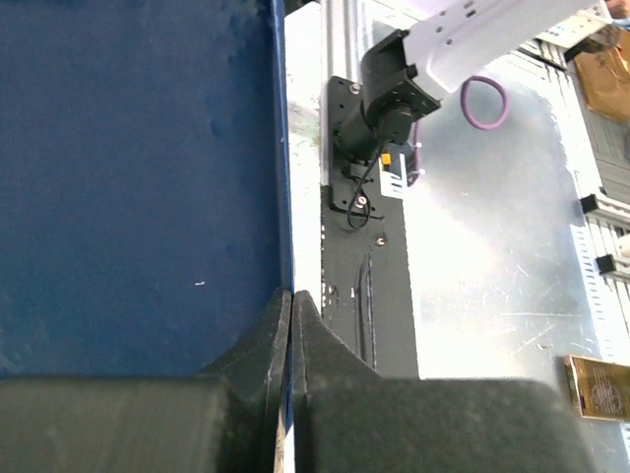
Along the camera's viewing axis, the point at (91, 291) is 158 mm out.
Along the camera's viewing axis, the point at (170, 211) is 151 mm out.
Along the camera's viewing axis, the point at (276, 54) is 137 mm out.
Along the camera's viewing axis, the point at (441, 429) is 32 mm out.
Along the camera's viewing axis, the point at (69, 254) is 156 mm out.
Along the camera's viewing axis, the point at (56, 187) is 152 mm out.
